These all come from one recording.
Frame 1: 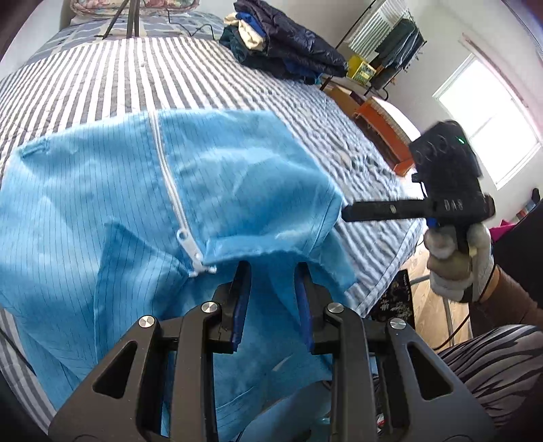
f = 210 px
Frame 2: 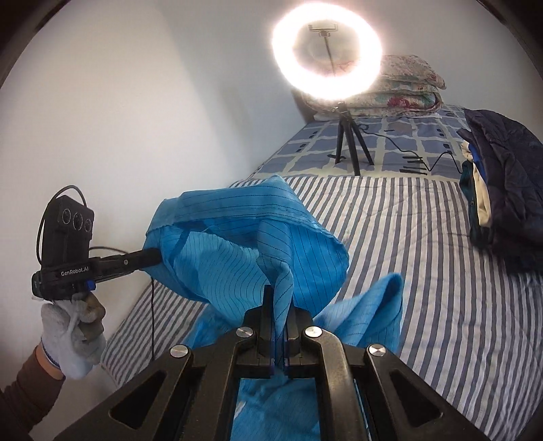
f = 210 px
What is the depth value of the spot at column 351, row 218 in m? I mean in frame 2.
0.383
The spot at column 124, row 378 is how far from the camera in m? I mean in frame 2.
0.266
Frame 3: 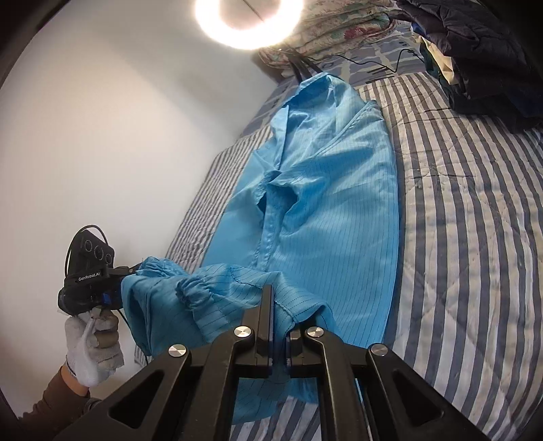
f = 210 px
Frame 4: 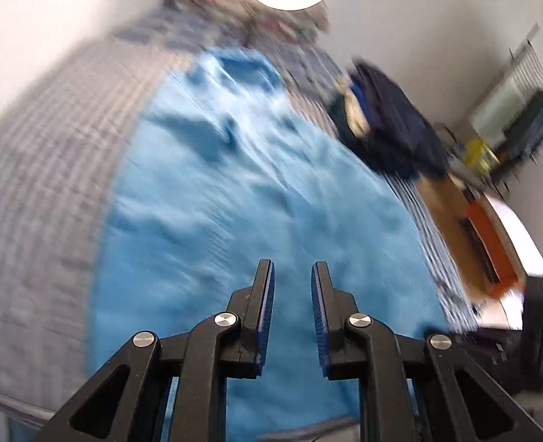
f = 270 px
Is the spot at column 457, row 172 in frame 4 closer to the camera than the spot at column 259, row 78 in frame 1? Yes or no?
no
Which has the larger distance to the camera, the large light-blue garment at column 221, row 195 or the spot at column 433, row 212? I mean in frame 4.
spot at column 433, row 212
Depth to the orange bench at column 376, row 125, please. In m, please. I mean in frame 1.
1.571
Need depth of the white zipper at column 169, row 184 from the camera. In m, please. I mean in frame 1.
0.166
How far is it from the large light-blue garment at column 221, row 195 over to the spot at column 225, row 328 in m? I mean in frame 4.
0.313
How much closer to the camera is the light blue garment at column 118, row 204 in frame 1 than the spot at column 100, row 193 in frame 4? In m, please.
0.159
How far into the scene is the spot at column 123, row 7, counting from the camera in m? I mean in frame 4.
0.539
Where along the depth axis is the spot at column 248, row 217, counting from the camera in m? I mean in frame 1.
0.183
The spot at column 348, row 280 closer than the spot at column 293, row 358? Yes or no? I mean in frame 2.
no
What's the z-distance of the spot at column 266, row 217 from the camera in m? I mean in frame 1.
0.188
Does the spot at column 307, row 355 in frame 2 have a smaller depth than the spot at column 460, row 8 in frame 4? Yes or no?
yes
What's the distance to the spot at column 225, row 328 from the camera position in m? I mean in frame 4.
0.078
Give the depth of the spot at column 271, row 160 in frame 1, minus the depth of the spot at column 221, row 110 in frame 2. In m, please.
-0.328
